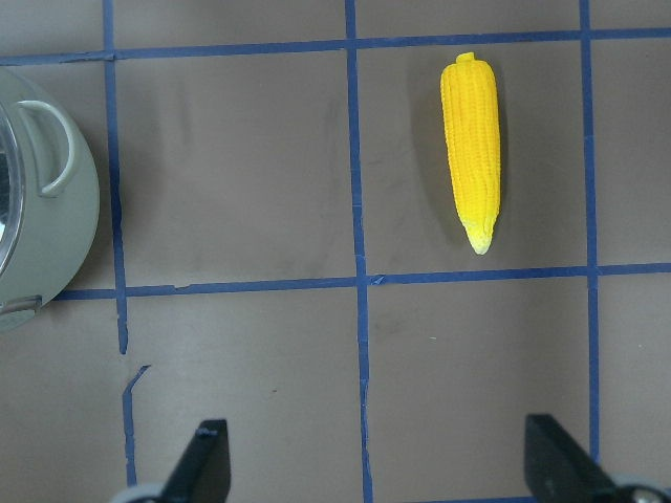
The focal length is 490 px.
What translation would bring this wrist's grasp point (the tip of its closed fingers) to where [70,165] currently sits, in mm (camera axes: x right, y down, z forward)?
(-211, -124, 203)

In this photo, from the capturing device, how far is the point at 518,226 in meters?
0.493

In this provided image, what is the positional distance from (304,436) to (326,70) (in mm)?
371

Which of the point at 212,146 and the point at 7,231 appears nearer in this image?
the point at 7,231

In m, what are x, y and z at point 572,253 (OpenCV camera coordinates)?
(0.240, 0.000, 0.495)

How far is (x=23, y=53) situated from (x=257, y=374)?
0.396 m

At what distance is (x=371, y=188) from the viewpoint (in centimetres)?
49.0

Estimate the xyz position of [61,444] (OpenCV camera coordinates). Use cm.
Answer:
(-28.4, 19.8, 49.9)

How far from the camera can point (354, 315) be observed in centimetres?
49.6

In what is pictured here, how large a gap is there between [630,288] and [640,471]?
0.193 meters

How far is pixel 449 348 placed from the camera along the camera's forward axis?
498 mm

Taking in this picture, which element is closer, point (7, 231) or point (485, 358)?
point (7, 231)

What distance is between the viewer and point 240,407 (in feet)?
1.638

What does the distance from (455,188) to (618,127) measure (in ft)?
0.604

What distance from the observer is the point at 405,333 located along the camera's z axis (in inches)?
19.58

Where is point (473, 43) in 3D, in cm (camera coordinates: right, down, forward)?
(13.6, -20.9, 48.4)

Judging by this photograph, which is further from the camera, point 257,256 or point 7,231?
point 257,256

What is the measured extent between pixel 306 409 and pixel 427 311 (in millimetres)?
159

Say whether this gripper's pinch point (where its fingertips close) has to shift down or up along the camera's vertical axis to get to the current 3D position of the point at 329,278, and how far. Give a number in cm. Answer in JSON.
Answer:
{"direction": "up", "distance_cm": 3.2}

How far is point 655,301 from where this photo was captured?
1.634 feet

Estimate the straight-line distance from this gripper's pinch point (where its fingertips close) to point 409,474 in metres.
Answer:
0.390

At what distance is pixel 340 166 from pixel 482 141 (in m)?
0.138

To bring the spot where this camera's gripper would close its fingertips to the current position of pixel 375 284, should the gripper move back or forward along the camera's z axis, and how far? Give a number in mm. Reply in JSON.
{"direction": "forward", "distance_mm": 334}

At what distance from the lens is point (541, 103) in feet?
1.599

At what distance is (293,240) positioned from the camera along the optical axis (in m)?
0.492
